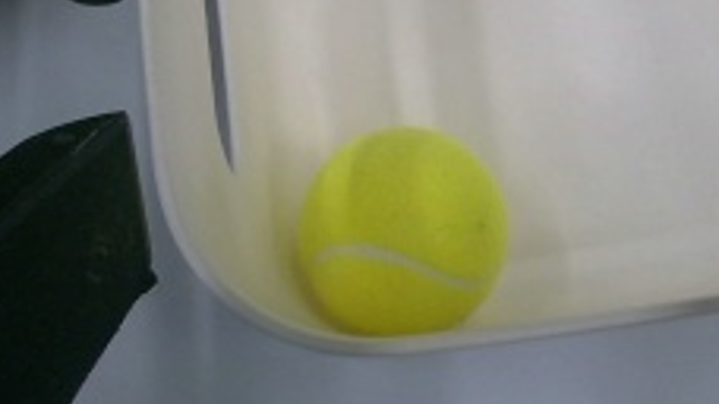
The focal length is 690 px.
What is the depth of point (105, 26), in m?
0.285
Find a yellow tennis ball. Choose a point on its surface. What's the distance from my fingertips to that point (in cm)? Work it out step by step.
Where the fingertips would meet: pixel (472, 191), depth ~ 11.2 cm
Yellow tennis ball: pixel (405, 231), depth ~ 20.4 cm
Forward = object depth - fingertip depth = 20.4 - 11.2 = 9.2 cm
Right of the fingertips ~ -1.3 cm
Down from the fingertips ~ 1.8 cm
Distance = sqrt(forward**2 + right**2 + down**2) = sqrt(9.2**2 + (-1.3)**2 + 1.8**2) = 9.5 cm
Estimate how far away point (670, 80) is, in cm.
27.9
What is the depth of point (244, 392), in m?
0.242
